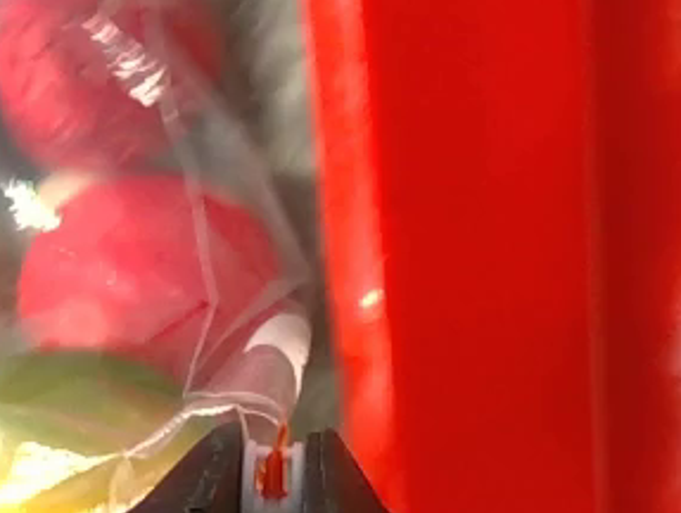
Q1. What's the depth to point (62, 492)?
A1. Approximately 227mm

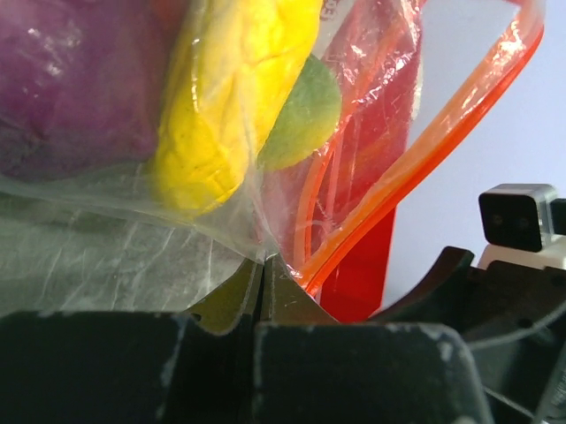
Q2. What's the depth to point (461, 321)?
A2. Approximately 225mm

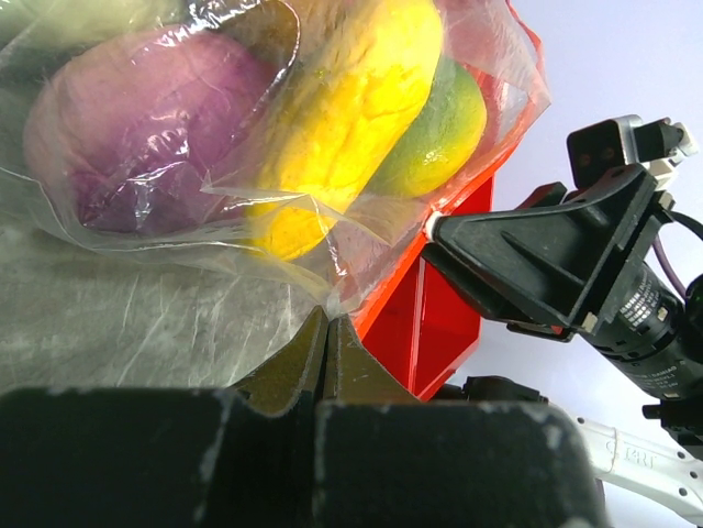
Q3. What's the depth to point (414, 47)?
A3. Approximately 151mm

